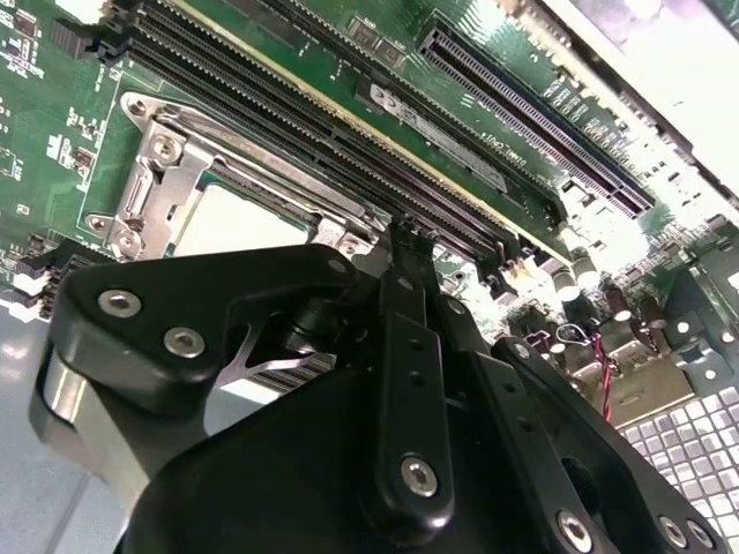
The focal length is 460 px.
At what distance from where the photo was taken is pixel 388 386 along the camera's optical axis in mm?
79

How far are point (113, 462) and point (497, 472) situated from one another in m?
0.061

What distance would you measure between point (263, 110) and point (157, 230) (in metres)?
0.061

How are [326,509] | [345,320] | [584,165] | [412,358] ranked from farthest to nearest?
[584,165] > [345,320] > [412,358] > [326,509]

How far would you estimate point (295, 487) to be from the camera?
0.063 m

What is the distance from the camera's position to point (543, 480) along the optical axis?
0.233 ft

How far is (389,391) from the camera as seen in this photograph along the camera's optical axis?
0.078 m

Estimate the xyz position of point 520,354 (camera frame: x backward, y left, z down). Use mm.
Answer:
(-118, -39, 21)

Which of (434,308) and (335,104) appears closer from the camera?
(335,104)

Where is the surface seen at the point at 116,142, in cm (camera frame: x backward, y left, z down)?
(-14.8, 8.2, -4.3)

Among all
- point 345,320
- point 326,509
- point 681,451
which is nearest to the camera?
point 326,509

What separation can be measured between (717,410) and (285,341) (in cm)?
15.4

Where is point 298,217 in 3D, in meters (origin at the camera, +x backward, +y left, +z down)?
(-0.160, 0.024, -0.020)

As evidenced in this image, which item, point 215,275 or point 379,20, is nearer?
point 215,275

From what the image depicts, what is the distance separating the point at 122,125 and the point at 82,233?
0.056 metres

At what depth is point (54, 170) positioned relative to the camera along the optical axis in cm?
15.6

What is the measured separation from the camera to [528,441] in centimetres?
7.9

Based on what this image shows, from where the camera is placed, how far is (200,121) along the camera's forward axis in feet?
0.458

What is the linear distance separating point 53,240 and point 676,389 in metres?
0.248

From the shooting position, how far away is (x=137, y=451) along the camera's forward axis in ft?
0.213

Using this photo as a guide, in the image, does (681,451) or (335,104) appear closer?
(335,104)

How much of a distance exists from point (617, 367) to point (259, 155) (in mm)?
165

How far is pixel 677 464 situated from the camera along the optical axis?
163mm
